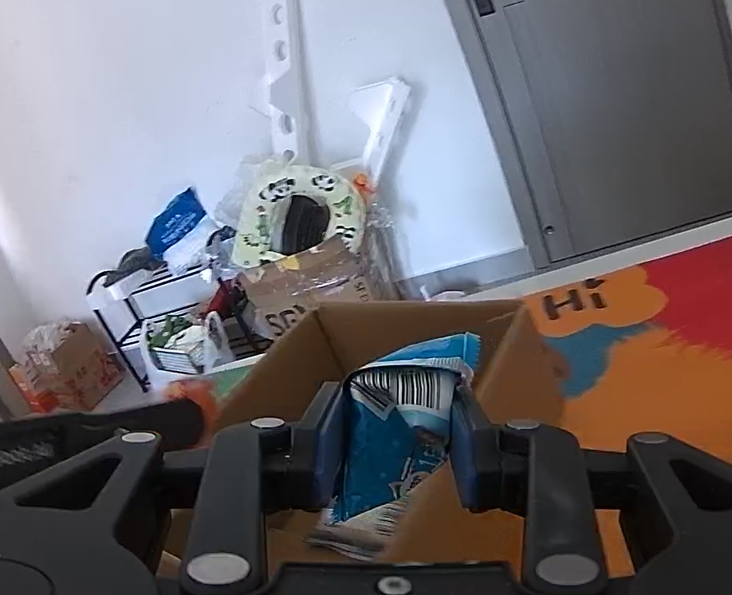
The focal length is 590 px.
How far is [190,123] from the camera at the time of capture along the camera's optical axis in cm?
199.0

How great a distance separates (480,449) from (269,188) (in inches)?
64.26

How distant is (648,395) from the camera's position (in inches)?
13.88

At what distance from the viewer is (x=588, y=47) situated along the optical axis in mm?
1658

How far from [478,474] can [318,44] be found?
1.900 metres

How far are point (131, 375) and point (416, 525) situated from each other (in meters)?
2.556

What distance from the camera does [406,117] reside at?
1.866 metres

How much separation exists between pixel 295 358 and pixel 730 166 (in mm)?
1941

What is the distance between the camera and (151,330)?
2.017 meters

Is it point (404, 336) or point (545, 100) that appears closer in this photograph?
point (404, 336)

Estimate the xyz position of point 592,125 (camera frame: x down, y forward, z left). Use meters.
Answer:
(-0.551, 1.778, -0.733)

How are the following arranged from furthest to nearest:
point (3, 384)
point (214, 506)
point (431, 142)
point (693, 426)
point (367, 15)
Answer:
point (3, 384) → point (431, 142) → point (367, 15) → point (693, 426) → point (214, 506)

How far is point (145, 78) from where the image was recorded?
1.933m

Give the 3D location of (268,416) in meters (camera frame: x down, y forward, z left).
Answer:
(0.075, 0.367, 0.061)

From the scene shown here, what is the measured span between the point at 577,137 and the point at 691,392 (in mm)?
1650

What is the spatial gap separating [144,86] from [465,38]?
113.5 centimetres

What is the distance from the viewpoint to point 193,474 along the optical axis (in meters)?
0.091

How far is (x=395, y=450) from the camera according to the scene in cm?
13.0

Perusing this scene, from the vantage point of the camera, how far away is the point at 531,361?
1.010 feet

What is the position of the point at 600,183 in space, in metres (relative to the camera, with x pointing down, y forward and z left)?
(-0.375, 1.868, -0.783)

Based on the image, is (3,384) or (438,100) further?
(3,384)

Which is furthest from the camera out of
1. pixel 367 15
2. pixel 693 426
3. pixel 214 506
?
pixel 367 15
